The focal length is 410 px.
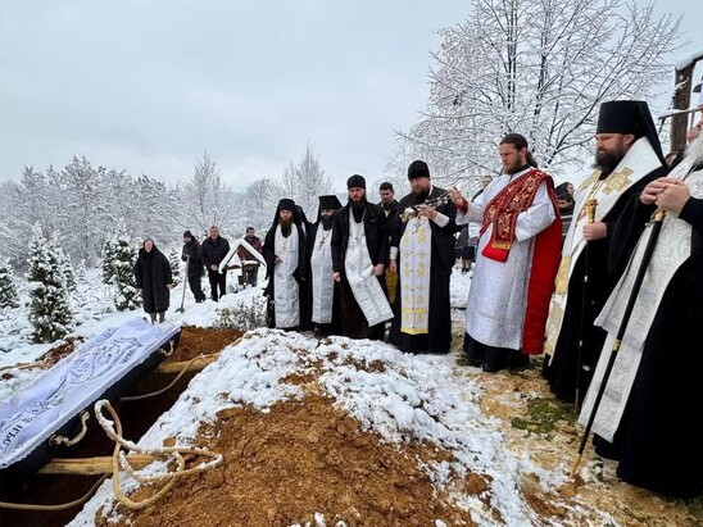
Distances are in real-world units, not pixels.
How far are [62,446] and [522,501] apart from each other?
2812 mm

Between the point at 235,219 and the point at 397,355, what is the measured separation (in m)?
33.0

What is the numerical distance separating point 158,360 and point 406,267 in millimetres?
2760

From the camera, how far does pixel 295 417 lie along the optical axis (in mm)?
2343

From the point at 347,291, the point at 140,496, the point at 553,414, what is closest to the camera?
the point at 140,496

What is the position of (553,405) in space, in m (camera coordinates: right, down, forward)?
(1.53, 1.09, 3.26)

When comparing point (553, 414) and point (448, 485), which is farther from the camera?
point (553, 414)

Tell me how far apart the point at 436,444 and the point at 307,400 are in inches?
32.0

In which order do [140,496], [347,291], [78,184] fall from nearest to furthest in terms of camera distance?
1. [140,496]
2. [347,291]
3. [78,184]

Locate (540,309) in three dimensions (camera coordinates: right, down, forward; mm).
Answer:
(1647, 406, 3732)

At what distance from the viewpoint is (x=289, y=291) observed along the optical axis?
600 centimetres

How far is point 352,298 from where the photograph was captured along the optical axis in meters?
5.24

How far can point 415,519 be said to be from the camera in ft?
5.74

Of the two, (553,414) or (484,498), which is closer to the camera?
(484,498)

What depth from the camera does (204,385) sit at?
9.22 feet

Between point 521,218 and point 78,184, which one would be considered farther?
point 78,184

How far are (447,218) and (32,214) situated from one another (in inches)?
1983

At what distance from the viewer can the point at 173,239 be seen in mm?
40734

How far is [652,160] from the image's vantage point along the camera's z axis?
2892 mm

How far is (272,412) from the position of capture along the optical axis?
2.41m

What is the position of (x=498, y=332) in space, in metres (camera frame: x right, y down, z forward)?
(1.32, 0.63, 3.84)

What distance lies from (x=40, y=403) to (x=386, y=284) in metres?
3.80

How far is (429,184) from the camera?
15.2 feet
